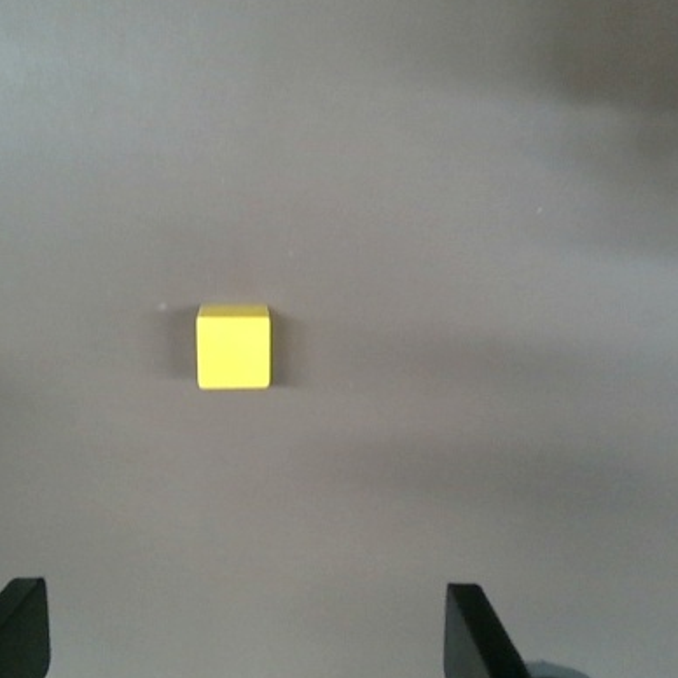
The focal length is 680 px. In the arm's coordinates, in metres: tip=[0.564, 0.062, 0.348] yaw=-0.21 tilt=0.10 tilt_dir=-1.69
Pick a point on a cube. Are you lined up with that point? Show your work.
Cube: at (233, 350)
Spot straight below the gripper: (273, 332)
Gap right in the image ~ -0.027 m
Gap up in the image ~ -0.004 m
Image right, in the arm's axes = (cos(yaw), sin(yaw)) = (cos(-0.21), sin(-0.21)) = (0.978, -0.208)
Image up, in the arm's axes = (-sin(yaw), cos(yaw)) = (0.208, 0.978)
Move = gap right * image right + gap up * image up = -0.027 * (0.978, -0.208) + (-0.004) * (0.208, 0.978) = (-0.027, 0.002) m
Target = tip + move = (0.564, 0.062) + (-0.027, 0.002) = (0.537, 0.064) m
Length of the move = sqrt((-0.027)**2 + 0.002**2) = 0.027 m
Lined up (within 0.02 m)? 0.027 >= 0.02, so no
